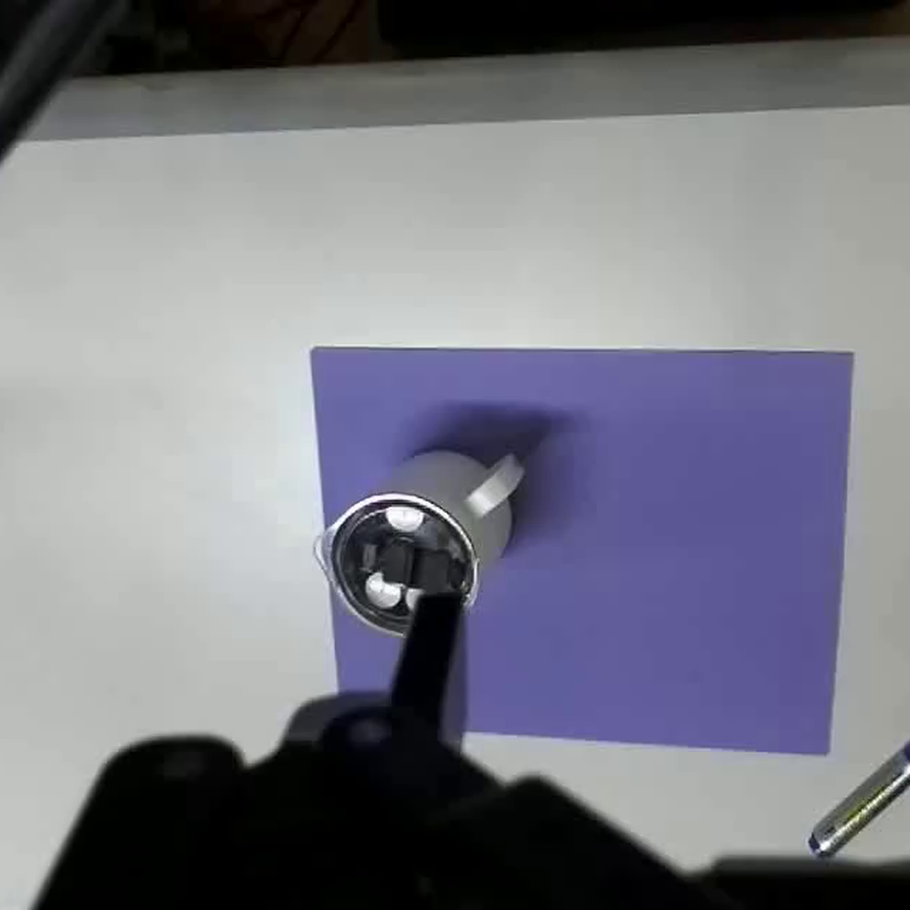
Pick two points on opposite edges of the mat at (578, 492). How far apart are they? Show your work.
Actual size ≈ 26.0 cm
Endpoints: (573, 737), (582, 349)
Apparent size = √((582 - 573)² + (737 - 349)²) = 388 px
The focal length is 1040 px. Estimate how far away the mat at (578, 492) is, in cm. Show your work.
Depth = focal length · actual size / apparent size = 1040 · 26.0 / 388 = 69.7 cm
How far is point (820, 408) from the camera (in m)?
0.61
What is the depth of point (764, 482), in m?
0.63
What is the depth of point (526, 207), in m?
0.60
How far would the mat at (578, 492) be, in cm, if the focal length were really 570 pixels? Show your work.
Depth = focal length · actual size / apparent size = 570 · 26.0 / 388 = 38.2 cm
